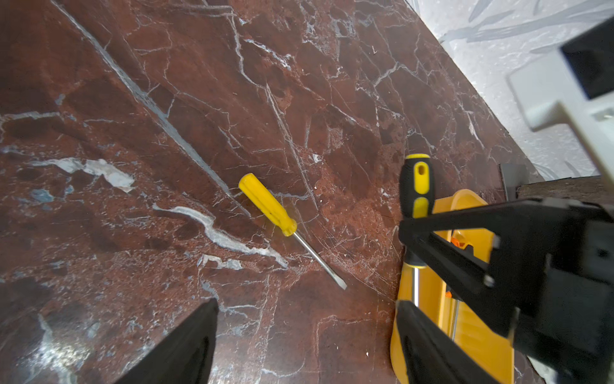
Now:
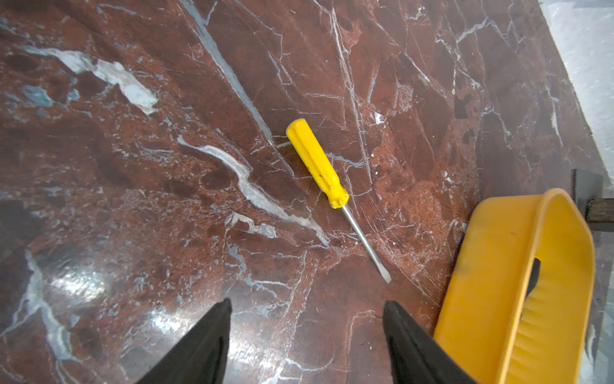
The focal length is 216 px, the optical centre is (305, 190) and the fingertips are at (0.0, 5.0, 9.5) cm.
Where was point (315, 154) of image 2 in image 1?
[263, 198]
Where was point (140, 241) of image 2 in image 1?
[129, 291]
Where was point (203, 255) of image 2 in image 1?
[182, 294]
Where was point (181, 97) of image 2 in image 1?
[152, 174]
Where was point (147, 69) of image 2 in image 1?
[125, 159]
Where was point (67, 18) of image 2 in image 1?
[61, 135]
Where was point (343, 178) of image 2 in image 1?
[293, 210]
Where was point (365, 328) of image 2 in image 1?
[329, 331]
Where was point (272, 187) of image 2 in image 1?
[234, 228]
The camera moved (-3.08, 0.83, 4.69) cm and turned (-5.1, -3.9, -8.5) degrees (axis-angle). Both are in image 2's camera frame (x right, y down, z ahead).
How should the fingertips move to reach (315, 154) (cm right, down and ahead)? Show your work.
Match in image 1: (263, 198)
Lens distortion: small
Without the rotation = (263, 198) rotated by (5.1, 3.9, 8.5) degrees = (279, 174)
Disparity in x = 279 − 315 = -36 px
Pixels from centre = 279 − 305 = -26 px
Depth = (focal length × move right − pixels from centre × move ahead) ÷ disparity = (216 × (-3.08) − (-26) × 4.69) ÷ (-36) = (-665.28 − (-121.94)) ÷ (-36) = -543.34 ÷ (-36) = 15.1 cm
Right of the camera = (x − centre x) × depth ÷ focal length = (315 − 305) × 15.1 ÷ 216 = 0.7 cm
Down from the camera = (y − centre y) × depth ÷ focal length = (154 − 190) × 15.1 ÷ 216 = -2.5 cm
Offset = (right, down, depth) − fingertips = (0.7, -2.5, 15.1) − (0.0, 5.0, 9.5) = (0.7, -7.5, 5.6) cm
Between the fingers? no
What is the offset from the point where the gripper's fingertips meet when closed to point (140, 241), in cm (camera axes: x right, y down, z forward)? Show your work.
Match in image 1: (129, 291)
Lens distortion: small
Without the rotation = (129, 291) rotated by (5.1, 3.9, 8.5) degrees = (147, 241)
Disparity in x = 147 − 140 = 7 px, too small to triangulate
Depth ≈ 12.2 cm
Right of the camera ≈ -9.3 cm
Down from the camera ≈ 2.7 cm
Offset = (right, down, depth) − fingertips = (-9.3, 2.7, 12.2) − (0.0, 5.0, 9.5) = (-9.3, -2.3, 2.7) cm
Between the fingers? no
